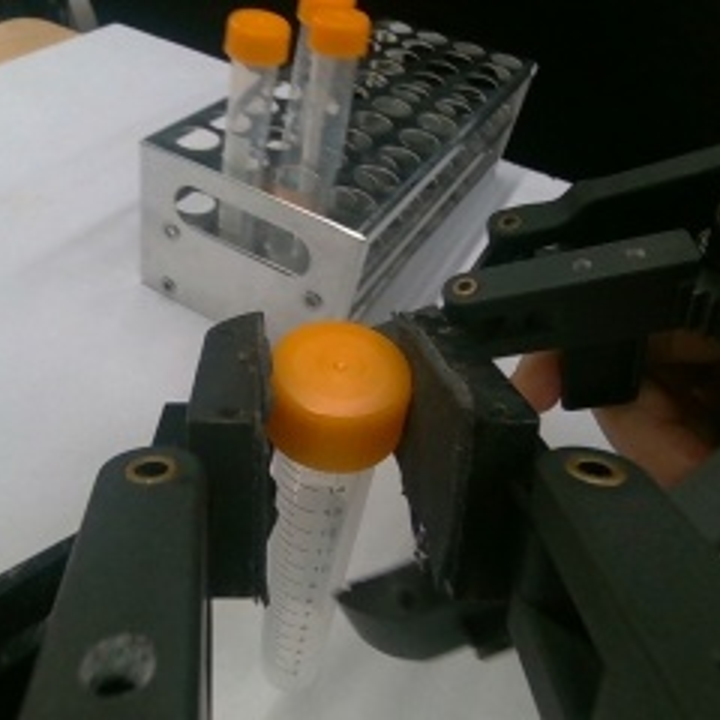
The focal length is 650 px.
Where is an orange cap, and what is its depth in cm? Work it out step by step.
Position in the image: (256, 31)
Edge pixels: (226, 37), (289, 37)
Size in the image = 289 − 226 = 63 px
Real size ≈ 2.1 cm
Distance = focal length × real size ÷ size in the image = 650 × 2.1 ÷ 63 = 21.7 cm
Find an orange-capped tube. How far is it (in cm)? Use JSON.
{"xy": [331, 418], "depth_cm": 9.2}
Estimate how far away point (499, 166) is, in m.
0.44
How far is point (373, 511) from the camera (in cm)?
23.7
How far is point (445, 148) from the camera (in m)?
0.29
